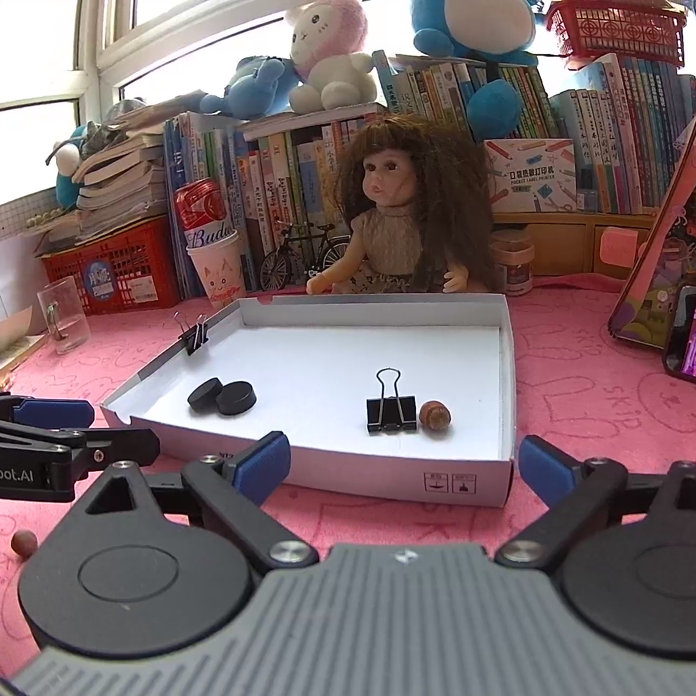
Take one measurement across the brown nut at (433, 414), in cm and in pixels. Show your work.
Physical size: about 2.2 cm
Edge pixels: (419, 410), (450, 420)
Size in pixels = sqrt((450 - 419)^2 + (420 - 410)^2) = 33 px
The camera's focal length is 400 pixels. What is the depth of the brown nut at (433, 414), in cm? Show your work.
Depth = focal length * physical size / size in pixels = 400 * 2.2 / 33 = 26.7 cm
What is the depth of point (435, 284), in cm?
44.7
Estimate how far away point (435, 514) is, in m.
0.201
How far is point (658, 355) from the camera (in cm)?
32.1
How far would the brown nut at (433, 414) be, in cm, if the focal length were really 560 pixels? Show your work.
Depth = focal length * physical size / size in pixels = 560 * 2.2 / 33 = 37.3 cm
